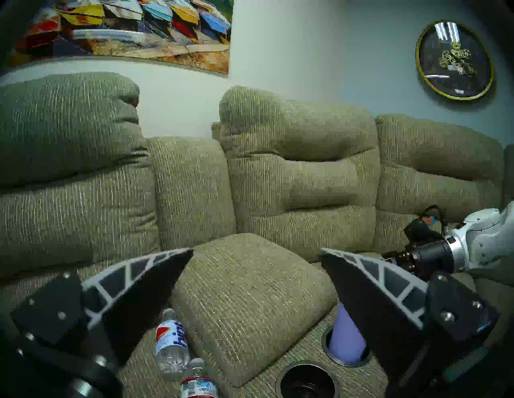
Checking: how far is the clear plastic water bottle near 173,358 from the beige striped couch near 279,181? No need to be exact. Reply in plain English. Best guess: 0.58 m.
